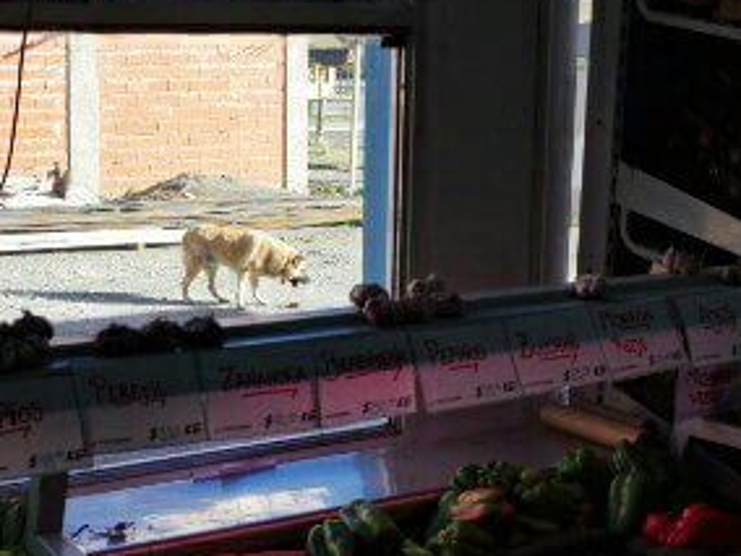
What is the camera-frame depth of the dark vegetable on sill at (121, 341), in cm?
221.5
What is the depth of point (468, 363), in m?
2.391
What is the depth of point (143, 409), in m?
2.121
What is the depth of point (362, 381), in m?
2.283
